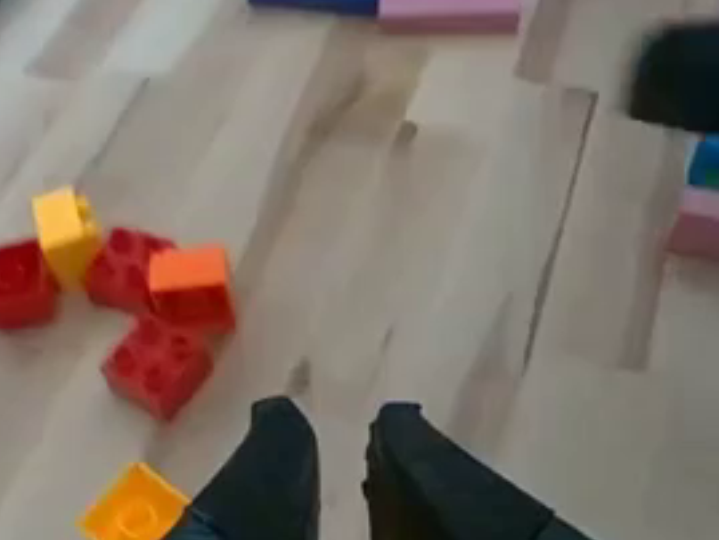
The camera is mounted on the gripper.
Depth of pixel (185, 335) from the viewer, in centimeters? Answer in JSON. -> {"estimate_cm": 34.2}
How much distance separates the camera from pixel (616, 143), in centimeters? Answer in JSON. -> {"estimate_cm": 42.5}
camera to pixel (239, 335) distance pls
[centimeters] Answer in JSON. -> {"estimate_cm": 36.7}
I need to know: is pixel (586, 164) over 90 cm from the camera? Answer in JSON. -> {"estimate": false}
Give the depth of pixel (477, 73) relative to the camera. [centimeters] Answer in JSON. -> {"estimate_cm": 45.9}
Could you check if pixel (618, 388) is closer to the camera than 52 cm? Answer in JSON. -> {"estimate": true}
